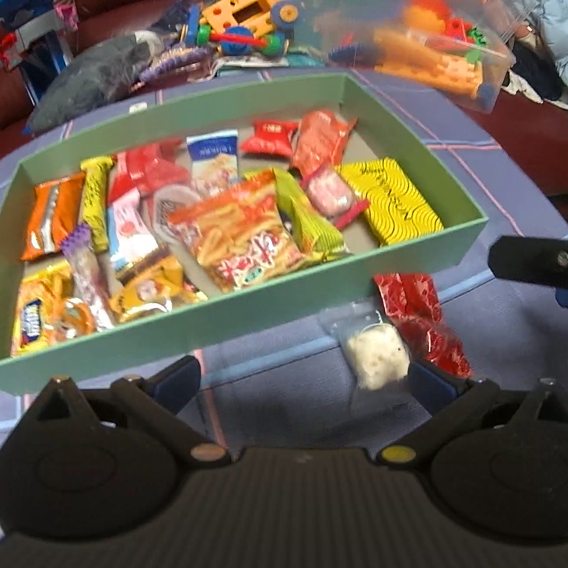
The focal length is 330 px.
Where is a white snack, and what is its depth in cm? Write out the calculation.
Position in the image: (378, 354)
Endpoints: (366, 327), (388, 382)
Size in the image = √((388 - 366)² + (382 - 327)²) = 59 px
Actual size ≈ 3.7 cm
Distance = focal length · actual size / size in the image = 330 · 3.7 / 59 = 20.7 cm
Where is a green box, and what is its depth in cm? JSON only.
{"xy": [298, 294], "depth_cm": 18.7}
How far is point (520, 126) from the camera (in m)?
0.522
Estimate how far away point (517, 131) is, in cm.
51.2
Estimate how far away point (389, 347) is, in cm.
19.3
